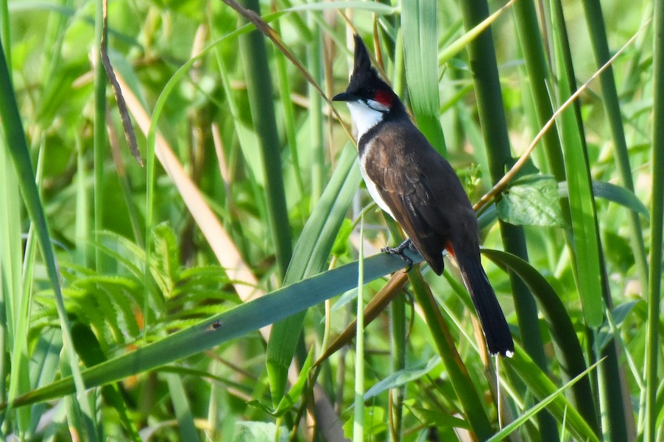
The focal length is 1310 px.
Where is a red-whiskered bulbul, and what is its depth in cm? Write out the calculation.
Position in the image: (420, 190)
Edge pixels: (356, 36), (513, 354)
Apparent size = √((513 - 356)² + (354 - 36)²) = 355 px
True size ≈ 21.6 cm
Distance = focal length × true size / apparent size = 1310 × 21.6 / 355 = 79.7 cm
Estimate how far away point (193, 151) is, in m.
1.090
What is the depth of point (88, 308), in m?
0.706
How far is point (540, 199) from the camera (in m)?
0.616
